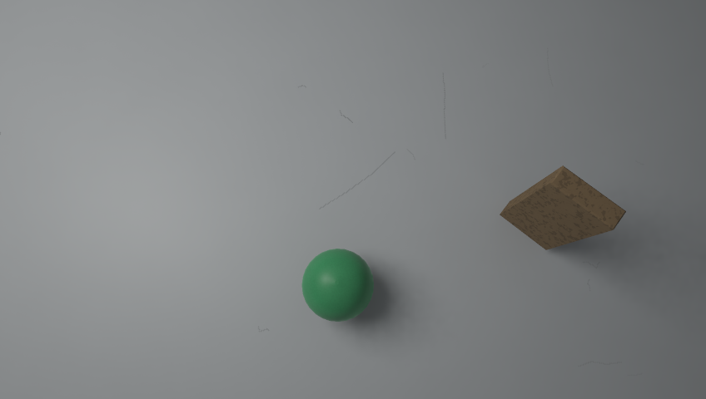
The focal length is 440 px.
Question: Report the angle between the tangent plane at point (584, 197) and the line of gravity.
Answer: 90 degrees

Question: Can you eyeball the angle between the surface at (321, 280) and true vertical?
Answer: 66 degrees

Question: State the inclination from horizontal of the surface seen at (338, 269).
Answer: 20 degrees

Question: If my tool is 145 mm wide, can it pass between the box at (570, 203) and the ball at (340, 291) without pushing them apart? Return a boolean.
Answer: False

